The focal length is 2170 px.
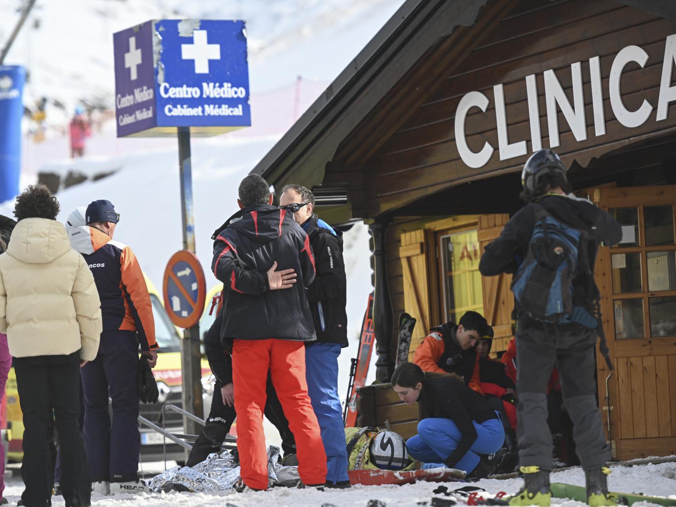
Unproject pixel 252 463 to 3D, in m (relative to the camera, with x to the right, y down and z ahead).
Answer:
(-0.52, 1.29, 13.27)

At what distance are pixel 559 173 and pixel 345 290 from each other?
380 centimetres

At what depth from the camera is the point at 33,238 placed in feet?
40.7

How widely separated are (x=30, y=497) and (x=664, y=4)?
5.06m

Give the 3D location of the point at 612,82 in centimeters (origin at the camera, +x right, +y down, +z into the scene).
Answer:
(194, -120, 1532)

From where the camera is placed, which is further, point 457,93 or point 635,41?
point 457,93

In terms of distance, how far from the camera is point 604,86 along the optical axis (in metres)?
15.5

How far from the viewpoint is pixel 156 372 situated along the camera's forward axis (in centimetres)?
2495

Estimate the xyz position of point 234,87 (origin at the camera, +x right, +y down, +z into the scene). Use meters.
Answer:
(-1.16, -1.87, 24.41)

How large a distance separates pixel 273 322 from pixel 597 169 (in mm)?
6648

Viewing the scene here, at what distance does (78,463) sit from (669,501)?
3.44m

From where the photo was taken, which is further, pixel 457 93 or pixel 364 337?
pixel 364 337

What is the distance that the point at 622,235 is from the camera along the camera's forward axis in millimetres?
11386

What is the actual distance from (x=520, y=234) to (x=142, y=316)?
4488 millimetres

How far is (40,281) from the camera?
12.3 meters

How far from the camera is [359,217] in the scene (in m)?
21.1

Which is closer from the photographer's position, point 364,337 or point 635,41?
point 635,41

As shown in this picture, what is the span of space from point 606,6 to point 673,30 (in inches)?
45.8

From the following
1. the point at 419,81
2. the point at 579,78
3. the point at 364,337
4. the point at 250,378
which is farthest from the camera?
the point at 364,337

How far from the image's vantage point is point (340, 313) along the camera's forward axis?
1441 cm

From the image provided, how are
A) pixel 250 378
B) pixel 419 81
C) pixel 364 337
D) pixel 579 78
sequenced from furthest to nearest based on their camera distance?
1. pixel 364 337
2. pixel 419 81
3. pixel 579 78
4. pixel 250 378

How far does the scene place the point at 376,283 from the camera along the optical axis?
885 inches

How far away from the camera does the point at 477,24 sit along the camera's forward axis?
17743mm
